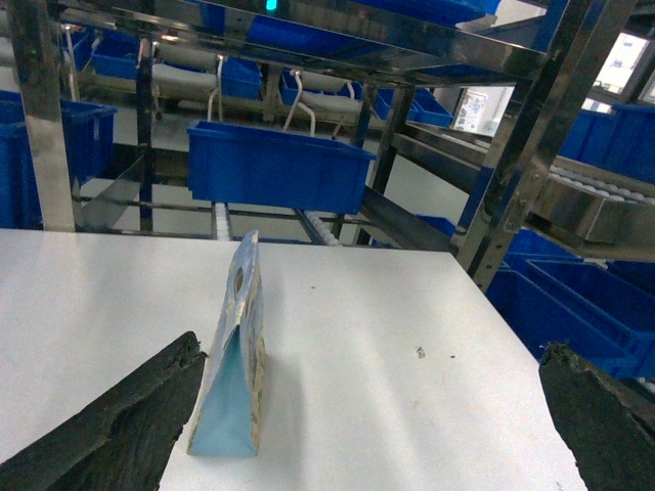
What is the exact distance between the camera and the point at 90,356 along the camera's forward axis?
407 mm

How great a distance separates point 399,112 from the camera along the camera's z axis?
1268 millimetres

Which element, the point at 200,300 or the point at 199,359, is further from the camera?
the point at 200,300

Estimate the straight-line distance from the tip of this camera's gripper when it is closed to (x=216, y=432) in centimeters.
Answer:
28.3

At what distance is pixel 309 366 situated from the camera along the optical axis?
1.488 ft

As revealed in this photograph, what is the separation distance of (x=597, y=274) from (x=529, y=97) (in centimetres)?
118.7

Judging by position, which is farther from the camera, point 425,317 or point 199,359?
point 425,317

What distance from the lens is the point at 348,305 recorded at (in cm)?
56.3

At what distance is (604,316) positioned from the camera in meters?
1.175

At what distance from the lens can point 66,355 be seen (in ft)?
1.318

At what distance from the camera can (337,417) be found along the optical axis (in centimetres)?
40.4

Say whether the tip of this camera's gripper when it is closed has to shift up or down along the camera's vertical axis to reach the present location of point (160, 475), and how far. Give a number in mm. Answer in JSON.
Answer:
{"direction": "down", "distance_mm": 22}

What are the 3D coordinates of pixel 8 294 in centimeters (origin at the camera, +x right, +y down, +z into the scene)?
(-36.2, 4.3, 45.2)

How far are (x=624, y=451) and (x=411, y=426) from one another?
367mm

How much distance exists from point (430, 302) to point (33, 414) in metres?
0.483

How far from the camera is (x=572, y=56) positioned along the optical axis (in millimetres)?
624

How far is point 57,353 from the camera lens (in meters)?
0.401

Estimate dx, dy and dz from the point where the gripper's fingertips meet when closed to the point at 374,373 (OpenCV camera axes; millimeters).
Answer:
(34, 112, 364)

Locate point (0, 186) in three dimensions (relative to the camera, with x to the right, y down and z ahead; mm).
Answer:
(-480, -99, 585)

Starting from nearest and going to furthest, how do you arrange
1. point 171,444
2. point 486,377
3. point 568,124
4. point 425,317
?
point 171,444 → point 486,377 → point 425,317 → point 568,124

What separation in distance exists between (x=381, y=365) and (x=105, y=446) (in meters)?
0.433

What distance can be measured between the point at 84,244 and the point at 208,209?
57.6cm

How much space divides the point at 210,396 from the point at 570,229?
640mm

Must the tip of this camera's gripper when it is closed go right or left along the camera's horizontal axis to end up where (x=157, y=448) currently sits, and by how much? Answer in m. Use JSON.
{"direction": "left", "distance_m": 0.044}

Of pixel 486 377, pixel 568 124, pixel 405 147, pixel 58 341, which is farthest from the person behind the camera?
pixel 405 147

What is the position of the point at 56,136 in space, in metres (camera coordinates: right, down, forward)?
(-0.343, -0.147, 0.502)

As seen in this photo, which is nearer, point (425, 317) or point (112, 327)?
point (112, 327)
